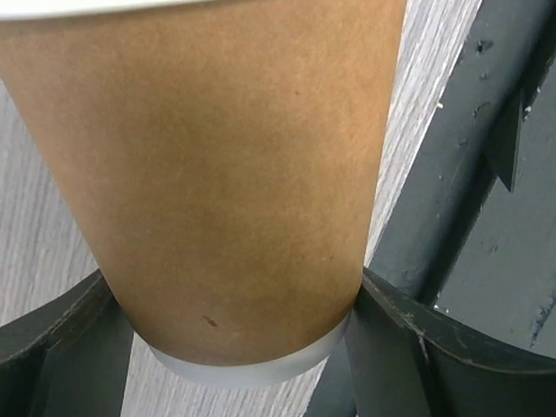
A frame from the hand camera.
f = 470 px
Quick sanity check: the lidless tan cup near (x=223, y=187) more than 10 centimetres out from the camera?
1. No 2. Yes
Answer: 1.
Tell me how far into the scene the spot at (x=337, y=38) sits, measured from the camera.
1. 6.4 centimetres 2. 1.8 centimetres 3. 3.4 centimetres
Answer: 1.
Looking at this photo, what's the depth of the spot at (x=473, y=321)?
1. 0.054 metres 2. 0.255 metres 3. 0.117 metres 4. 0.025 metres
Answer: 2.
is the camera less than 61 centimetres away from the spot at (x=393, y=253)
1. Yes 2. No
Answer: 1.
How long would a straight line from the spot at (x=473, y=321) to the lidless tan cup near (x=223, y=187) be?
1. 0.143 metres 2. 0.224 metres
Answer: 2.
